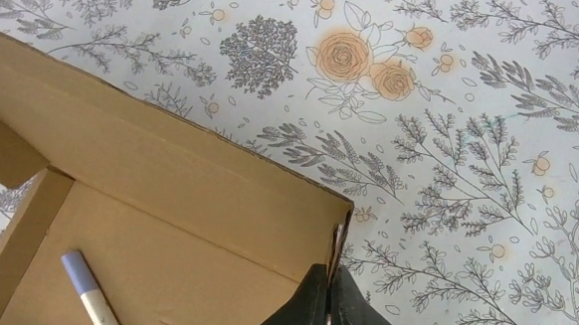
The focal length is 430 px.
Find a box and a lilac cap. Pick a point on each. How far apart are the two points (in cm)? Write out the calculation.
Box: pixel (27, 115), depth ≈ 19.8 cm
Lilac cap: pixel (77, 267), depth ≈ 28.8 cm
Gap across the image ≈ 8.6 cm
Depth gap = 28.8 − 19.8 = 9.0 cm
Straight-line distance = √(gap across the image² + depth gap²) = √(8.6² + 9.0²) = 12.4 cm
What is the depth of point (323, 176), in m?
0.30
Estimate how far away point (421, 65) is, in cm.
31.0
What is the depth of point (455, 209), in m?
0.30
